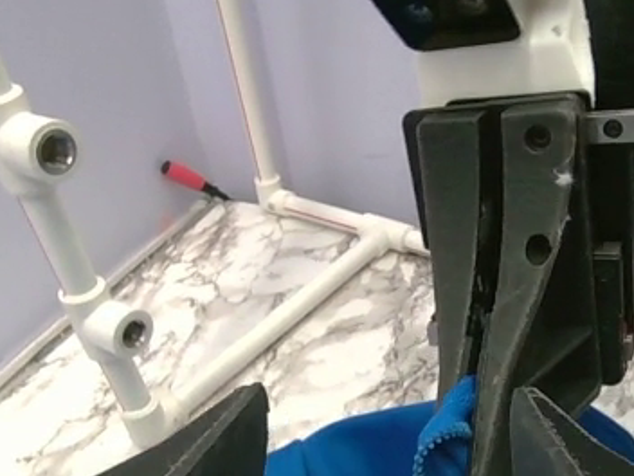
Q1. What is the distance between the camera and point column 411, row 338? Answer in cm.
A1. 71.3 cm or so.

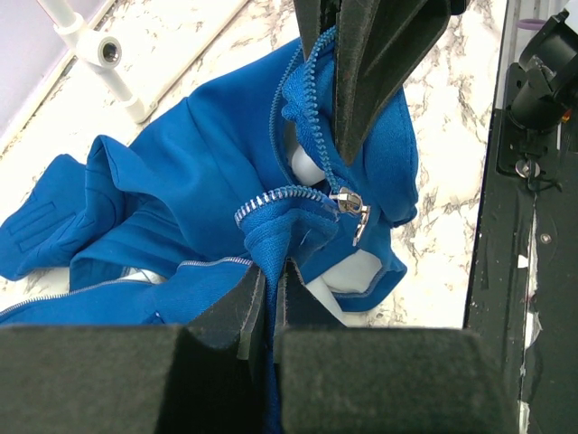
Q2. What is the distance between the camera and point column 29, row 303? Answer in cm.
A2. 35.9 cm or so.

